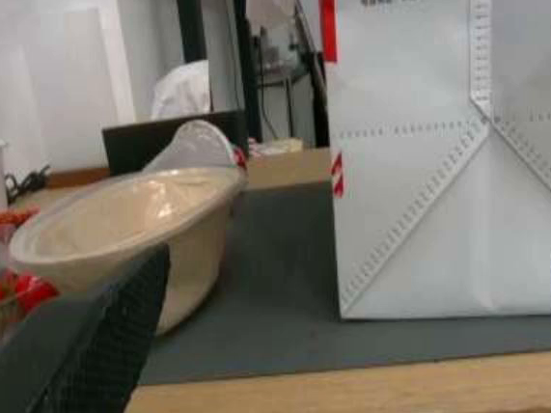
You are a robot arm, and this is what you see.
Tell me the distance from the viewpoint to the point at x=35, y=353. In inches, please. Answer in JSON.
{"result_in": 3.2}
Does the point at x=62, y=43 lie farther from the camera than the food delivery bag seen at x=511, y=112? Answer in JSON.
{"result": true}
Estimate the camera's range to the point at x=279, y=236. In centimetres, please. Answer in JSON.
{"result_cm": 46.6}
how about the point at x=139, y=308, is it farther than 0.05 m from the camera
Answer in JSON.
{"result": true}
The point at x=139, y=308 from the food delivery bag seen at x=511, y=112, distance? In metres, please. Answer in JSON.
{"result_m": 0.227}
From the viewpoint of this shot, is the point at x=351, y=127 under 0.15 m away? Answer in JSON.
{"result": false}
